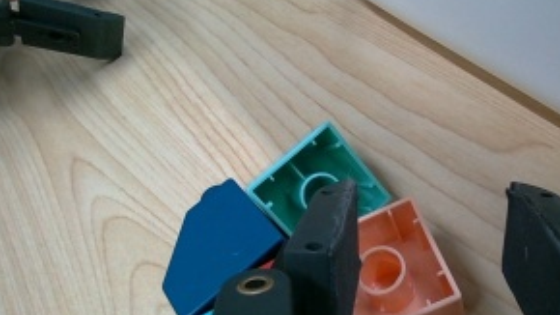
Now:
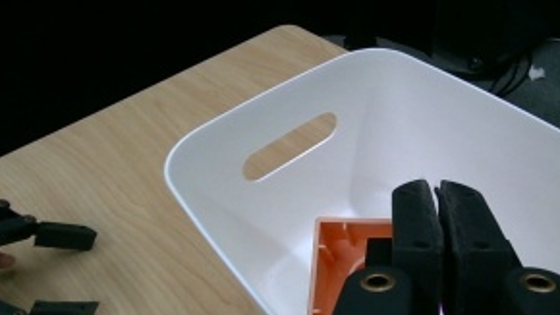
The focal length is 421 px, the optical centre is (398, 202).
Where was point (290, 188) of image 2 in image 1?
out of view
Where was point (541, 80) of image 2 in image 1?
out of view
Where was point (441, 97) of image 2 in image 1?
out of view
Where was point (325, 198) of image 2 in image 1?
out of view
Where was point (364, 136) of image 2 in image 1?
out of view
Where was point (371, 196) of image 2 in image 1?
out of view
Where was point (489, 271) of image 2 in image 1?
on the gripper
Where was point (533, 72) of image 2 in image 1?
out of view
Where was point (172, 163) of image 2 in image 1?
out of view
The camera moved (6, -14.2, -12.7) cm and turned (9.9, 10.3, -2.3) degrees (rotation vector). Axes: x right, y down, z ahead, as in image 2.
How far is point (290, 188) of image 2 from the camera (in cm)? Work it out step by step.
Same point in image 1: out of view, so can't triangulate
Depth by eye: about 32.8 cm
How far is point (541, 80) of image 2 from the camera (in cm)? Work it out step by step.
Same point in image 1: out of view, so can't triangulate
Depth by eye: about 166.2 cm
